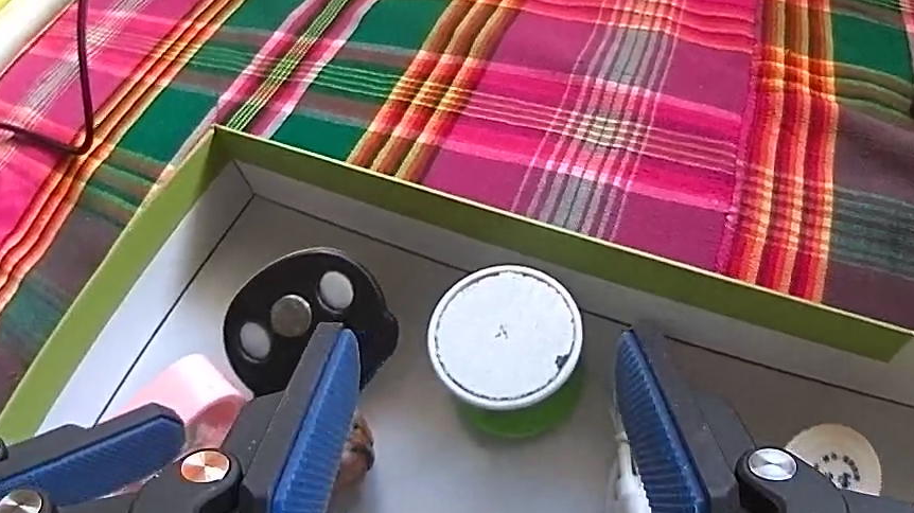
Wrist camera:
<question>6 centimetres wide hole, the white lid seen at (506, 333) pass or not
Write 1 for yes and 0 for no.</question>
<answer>1</answer>
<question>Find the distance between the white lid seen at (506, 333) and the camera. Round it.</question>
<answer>14 centimetres.</answer>
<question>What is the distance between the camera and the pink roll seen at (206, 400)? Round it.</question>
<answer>15 centimetres.</answer>
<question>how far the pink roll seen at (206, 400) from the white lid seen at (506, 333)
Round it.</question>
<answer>8 centimetres.</answer>
